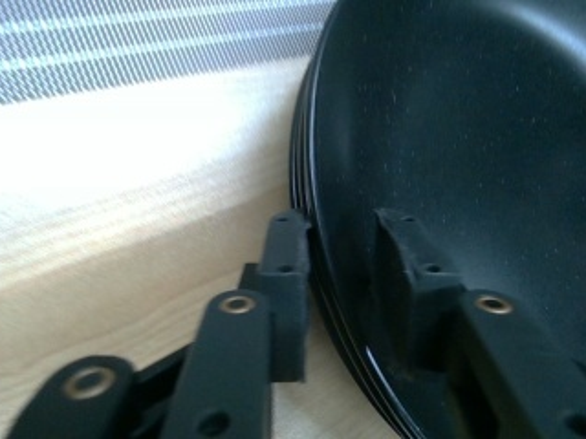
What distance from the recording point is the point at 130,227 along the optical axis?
12.5 cm

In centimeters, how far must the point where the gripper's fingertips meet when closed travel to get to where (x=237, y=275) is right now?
3.9

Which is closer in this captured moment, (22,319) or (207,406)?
(207,406)

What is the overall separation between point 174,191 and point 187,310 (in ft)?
0.13

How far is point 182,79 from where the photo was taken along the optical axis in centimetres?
14.4

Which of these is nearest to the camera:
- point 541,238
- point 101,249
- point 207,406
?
point 207,406

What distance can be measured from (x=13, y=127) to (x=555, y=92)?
0.734ft

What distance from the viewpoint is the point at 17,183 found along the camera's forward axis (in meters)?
0.12

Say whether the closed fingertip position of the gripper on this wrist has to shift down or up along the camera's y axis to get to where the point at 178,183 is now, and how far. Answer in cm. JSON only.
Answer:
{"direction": "up", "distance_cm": 2.0}

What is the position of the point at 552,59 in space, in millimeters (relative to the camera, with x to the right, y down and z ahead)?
(126, -78, 188)

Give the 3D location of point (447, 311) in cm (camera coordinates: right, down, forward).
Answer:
(3.0, 1.8, 7.5)

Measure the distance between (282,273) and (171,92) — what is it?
0.305 ft

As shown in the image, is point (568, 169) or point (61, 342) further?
point (568, 169)

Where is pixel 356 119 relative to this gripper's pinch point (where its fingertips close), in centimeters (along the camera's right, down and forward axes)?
(0.9, -4.2, 2.3)

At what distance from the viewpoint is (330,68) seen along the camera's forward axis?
12.5 centimetres

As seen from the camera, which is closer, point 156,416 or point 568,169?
point 156,416

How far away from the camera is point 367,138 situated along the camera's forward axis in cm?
14.0

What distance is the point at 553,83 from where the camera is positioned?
188 mm

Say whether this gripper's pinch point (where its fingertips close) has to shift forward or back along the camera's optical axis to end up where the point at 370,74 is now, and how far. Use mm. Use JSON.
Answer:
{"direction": "forward", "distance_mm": 31}

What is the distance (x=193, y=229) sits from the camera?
132 mm

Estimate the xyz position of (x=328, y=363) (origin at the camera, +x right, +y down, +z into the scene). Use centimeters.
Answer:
(1.2, 5.0, 13.7)

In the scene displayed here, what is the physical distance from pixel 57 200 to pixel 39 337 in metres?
0.04

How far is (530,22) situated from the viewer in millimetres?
184

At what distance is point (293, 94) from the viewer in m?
0.16

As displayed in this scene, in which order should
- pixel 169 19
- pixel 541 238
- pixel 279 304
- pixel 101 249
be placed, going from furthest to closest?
pixel 541 238 → pixel 169 19 → pixel 101 249 → pixel 279 304

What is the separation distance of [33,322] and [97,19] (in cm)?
10.1

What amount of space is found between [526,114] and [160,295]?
177 mm
